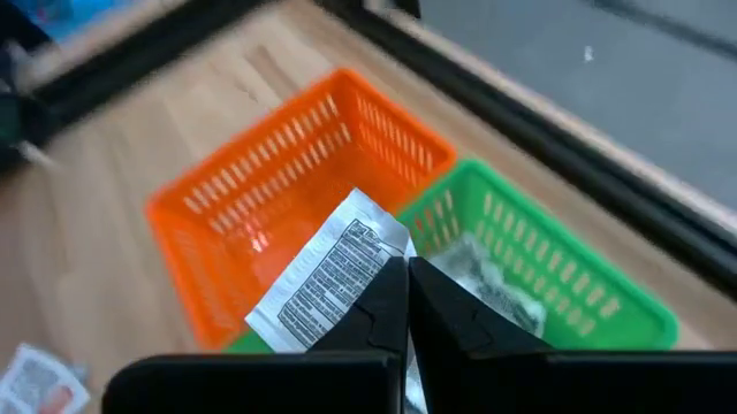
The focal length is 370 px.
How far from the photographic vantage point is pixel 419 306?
0.083 m

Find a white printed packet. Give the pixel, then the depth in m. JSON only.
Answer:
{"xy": [328, 276], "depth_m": 0.111}

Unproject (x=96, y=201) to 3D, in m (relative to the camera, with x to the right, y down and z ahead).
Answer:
(-0.236, -0.004, 0.313)

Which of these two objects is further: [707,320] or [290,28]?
[290,28]

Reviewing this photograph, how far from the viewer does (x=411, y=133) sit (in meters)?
0.212

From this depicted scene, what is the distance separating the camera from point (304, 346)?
0.104 m

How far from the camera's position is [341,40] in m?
0.352

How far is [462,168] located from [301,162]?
0.411ft

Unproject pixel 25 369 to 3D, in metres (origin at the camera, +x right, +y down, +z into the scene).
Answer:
(-0.224, 0.105, 0.237)

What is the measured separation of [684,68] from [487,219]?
115.7 cm

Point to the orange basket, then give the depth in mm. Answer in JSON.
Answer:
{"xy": [288, 183], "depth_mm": 268}

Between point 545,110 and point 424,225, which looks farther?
point 545,110

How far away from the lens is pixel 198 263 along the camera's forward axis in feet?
0.683

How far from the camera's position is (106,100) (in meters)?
0.381

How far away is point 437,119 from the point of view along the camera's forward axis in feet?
0.914

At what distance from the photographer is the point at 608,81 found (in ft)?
3.280

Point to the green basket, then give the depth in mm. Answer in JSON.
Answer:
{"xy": [541, 270], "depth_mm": 182}

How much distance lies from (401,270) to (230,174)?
0.182 metres

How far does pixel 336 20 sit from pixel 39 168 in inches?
12.64

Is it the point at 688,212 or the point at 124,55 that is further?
the point at 124,55
